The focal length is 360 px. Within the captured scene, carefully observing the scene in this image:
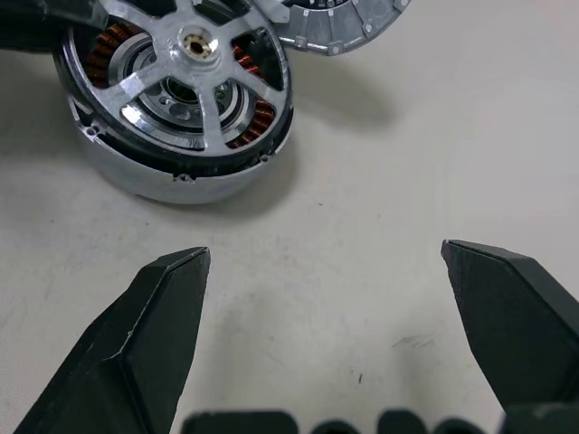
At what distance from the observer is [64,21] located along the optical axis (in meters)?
0.110

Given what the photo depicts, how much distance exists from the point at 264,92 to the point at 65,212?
89 mm

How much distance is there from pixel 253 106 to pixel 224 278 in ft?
0.235

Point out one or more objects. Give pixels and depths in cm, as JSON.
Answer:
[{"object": "spoked rotor", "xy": [185, 87], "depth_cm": 13.5}, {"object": "motor housing", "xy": [171, 177], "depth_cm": 12.4}]

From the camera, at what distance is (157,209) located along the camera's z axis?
141 millimetres

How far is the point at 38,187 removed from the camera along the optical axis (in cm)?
12.6

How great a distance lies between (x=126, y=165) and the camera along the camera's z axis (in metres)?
0.122

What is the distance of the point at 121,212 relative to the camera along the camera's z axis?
0.444 ft

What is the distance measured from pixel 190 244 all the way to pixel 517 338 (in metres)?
0.111

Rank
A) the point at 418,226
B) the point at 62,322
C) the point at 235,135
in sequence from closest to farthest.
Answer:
the point at 62,322, the point at 235,135, the point at 418,226

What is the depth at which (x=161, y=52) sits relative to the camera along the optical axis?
0.430 feet

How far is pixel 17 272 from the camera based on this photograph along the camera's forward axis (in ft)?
0.380

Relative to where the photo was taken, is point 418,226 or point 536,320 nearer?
point 536,320

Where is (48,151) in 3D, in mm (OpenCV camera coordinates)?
(-88, -25, 132)

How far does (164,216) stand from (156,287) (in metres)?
0.074

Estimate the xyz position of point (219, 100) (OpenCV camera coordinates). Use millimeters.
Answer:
(-26, -47, 141)

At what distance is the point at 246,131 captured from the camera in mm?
142

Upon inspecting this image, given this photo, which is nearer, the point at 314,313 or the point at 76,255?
the point at 76,255
